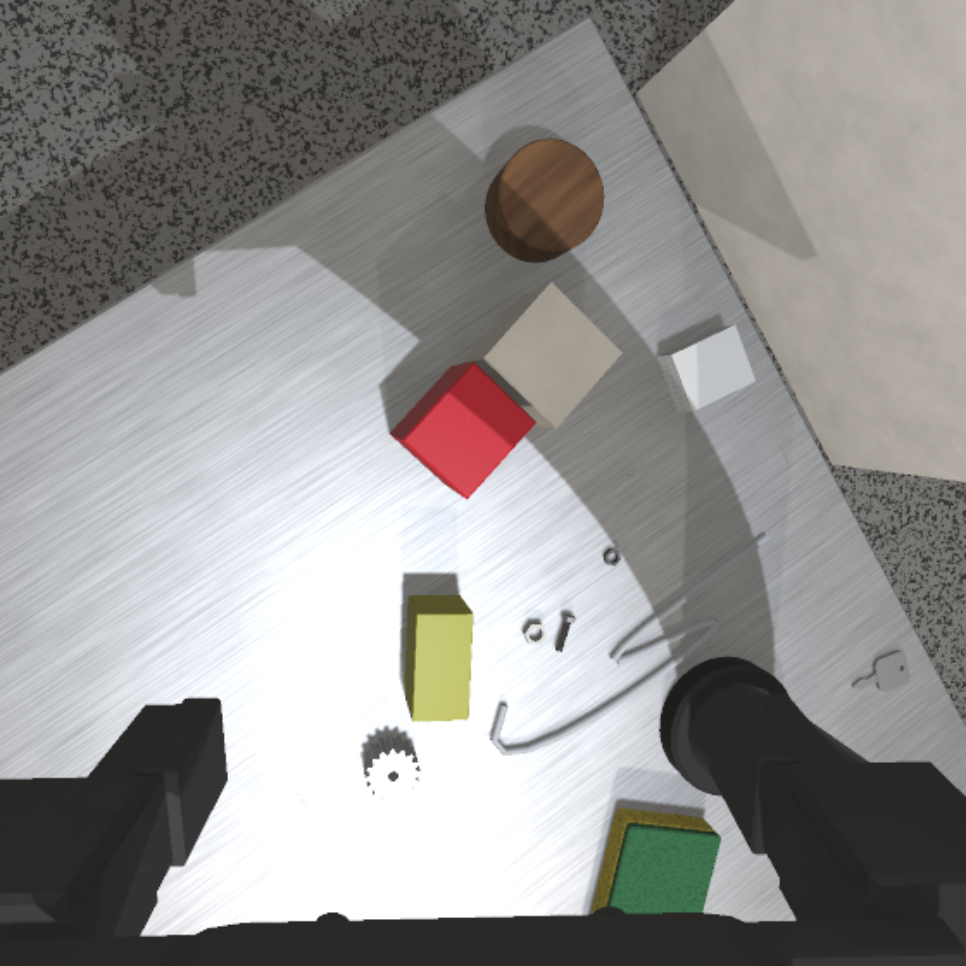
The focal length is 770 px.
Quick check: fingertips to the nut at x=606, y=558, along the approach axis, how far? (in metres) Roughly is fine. 0.32 metres
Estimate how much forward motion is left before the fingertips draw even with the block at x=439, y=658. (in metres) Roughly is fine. 0.26 metres
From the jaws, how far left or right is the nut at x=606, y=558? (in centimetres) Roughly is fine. Right by 9 centimetres
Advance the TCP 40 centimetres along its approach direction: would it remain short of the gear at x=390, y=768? No
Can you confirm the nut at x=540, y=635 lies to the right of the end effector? Yes
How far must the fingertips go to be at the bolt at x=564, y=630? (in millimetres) 339 millimetres
